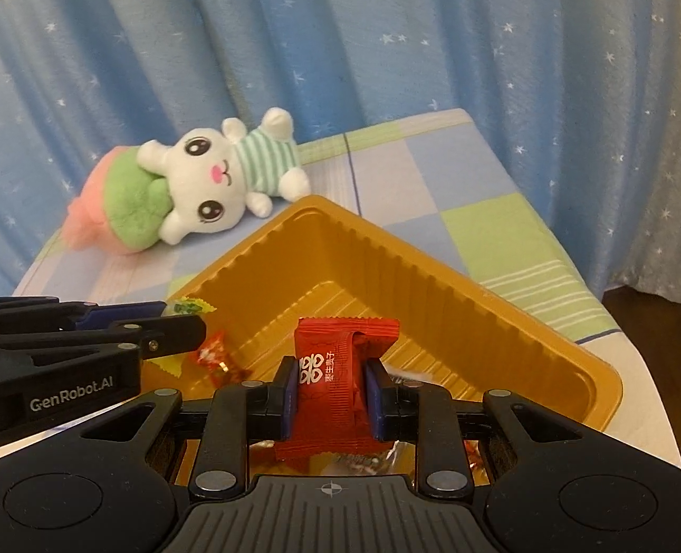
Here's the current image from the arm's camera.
pixel (423, 107) further than 1 m from cam
No
the red snack packet seen at (332, 382) further than 0.2 m from cam
No
pixel (570, 353) further than 0.3 m from cam
No
pixel (234, 167) further than 0.98 m from cam
No
pixel (105, 37) further than 0.3 m from cam
Yes
